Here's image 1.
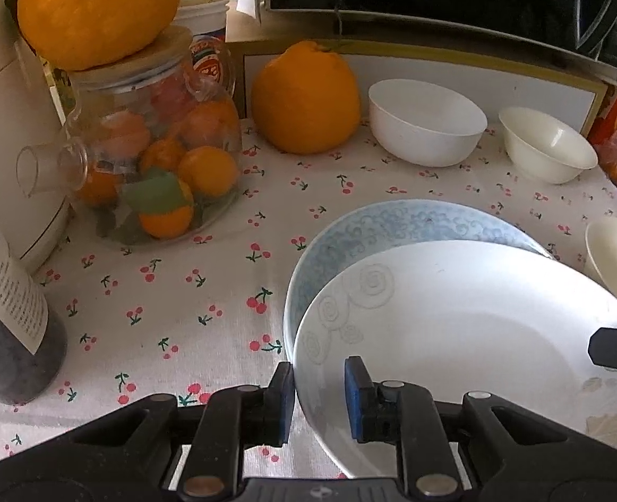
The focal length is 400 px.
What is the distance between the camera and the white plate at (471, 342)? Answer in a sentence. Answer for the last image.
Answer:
The depth at the white plate at (471, 342) is 187 mm.
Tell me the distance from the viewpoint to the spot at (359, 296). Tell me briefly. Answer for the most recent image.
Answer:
The spot at (359, 296) is at a depth of 188 mm.
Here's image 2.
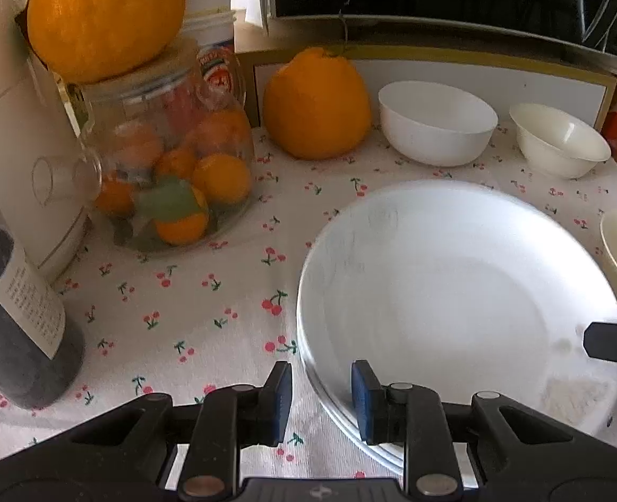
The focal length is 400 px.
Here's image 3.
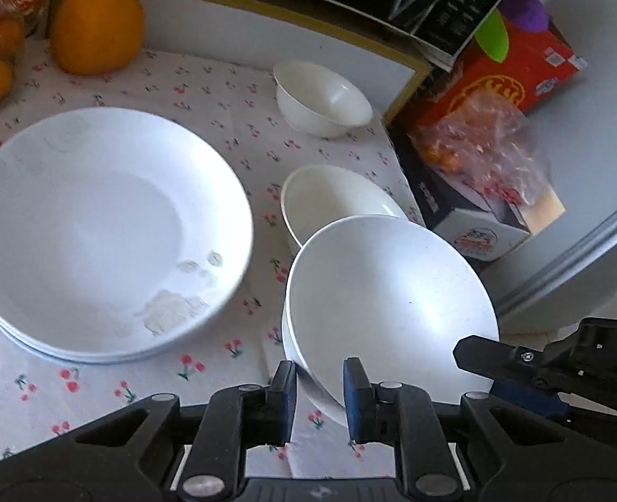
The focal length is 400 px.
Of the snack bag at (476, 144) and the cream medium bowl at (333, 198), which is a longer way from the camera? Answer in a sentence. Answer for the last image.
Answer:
Comparing how far the snack bag at (476, 144) and the cream medium bowl at (333, 198) are from the camera, the farther is the snack bag.
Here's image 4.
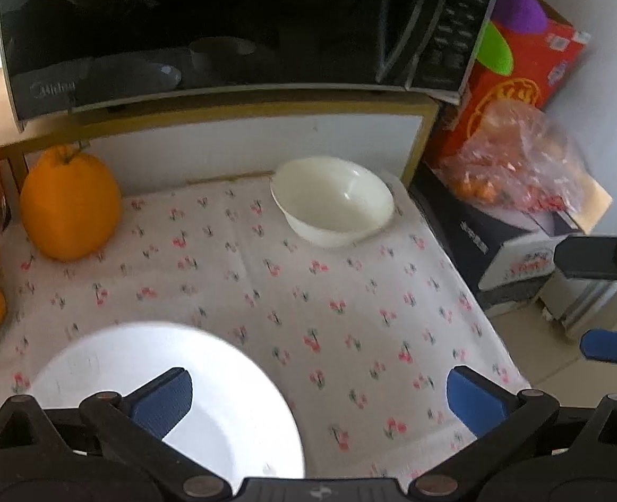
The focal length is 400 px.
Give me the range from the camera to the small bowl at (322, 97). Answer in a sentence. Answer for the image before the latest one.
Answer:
From the lens, the small bowl at (322, 97) is about 415 mm away.
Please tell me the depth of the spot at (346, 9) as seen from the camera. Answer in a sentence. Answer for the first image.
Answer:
The distance from the camera to the spot at (346, 9) is 285 mm.
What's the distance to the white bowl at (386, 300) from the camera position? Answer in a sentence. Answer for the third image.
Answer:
The camera is separated from the white bowl at (386, 300) by 197 mm.
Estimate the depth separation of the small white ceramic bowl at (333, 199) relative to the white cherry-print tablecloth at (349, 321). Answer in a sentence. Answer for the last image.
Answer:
The depth gap between the white cherry-print tablecloth at (349, 321) and the farther small white ceramic bowl at (333, 199) is 81 mm.
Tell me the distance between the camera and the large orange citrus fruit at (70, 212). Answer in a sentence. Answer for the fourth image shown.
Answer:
The distance between the lens and the large orange citrus fruit at (70, 212) is 265 mm.
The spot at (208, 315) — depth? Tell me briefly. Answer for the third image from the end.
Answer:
The depth at the spot at (208, 315) is 219 mm.
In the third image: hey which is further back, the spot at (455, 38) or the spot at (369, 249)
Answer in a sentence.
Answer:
Looking at the spot at (455, 38) and the spot at (369, 249), the one further back is the spot at (455, 38).
